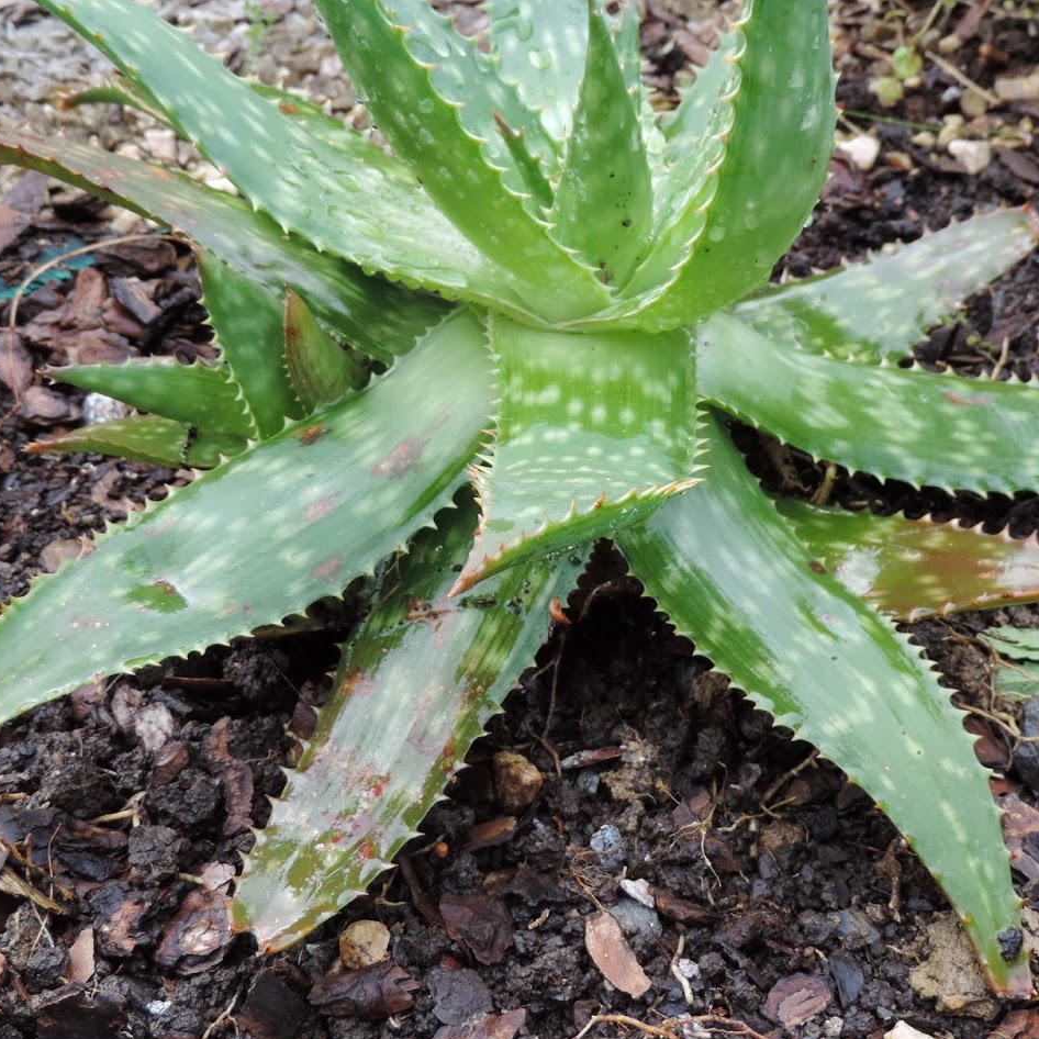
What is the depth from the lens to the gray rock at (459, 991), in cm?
47.2
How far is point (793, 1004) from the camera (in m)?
0.479
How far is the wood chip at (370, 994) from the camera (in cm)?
46.8
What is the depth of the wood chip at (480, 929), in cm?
48.7
